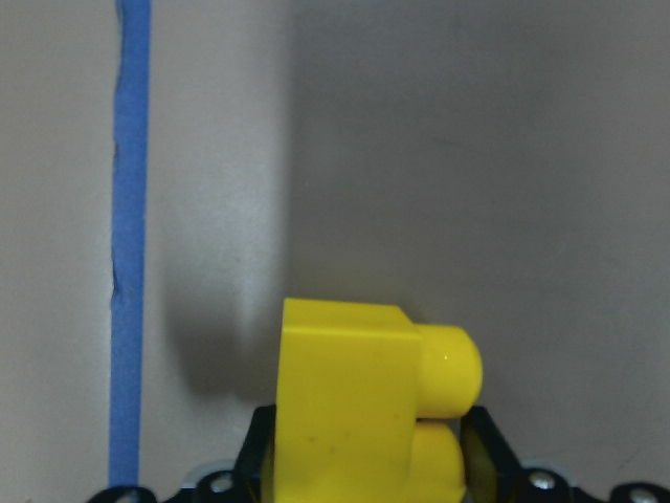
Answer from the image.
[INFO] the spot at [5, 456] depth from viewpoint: 16 cm
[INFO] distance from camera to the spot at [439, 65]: 15 cm
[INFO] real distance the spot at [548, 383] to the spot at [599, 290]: 4 cm
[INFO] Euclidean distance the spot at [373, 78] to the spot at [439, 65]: 2 cm
